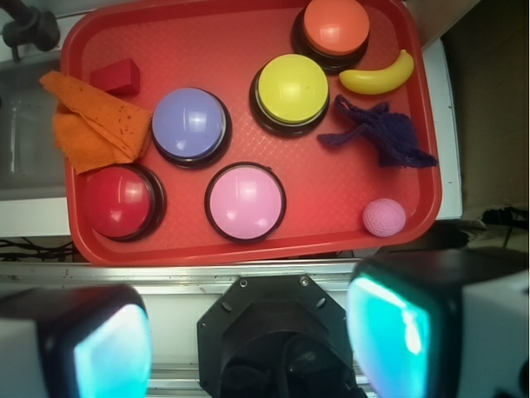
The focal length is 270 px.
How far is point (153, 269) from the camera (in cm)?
29.6
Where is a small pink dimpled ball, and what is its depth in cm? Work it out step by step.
Pixel: (385, 217)
Endpoints: (375, 199), (392, 234)
Size in pixels = √((392 − 375)² + (234 − 199)²) = 39 px
True size ≈ 4.1 cm
Distance = focal length × true size ÷ size in pixels = 270 × 4.1 ÷ 39 = 28.4 cm
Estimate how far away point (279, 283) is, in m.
0.285
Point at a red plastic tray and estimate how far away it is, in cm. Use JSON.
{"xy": [249, 37], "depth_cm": 31.3}
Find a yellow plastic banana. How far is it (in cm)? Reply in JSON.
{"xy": [380, 76], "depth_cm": 28.8}
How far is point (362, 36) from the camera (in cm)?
27.8
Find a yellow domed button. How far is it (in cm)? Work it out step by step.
Pixel: (290, 92)
Endpoints: (255, 92), (328, 92)
Size in pixels = 328 − 255 = 73 px
True size ≈ 7.5 cm
Distance = focal length × true size ÷ size in pixels = 270 × 7.5 ÷ 73 = 27.7 cm
